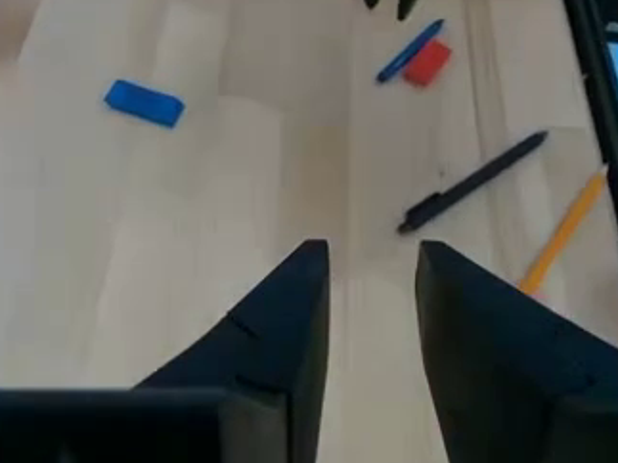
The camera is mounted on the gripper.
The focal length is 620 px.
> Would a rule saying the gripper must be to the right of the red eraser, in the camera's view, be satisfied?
no
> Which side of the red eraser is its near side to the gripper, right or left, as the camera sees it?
left
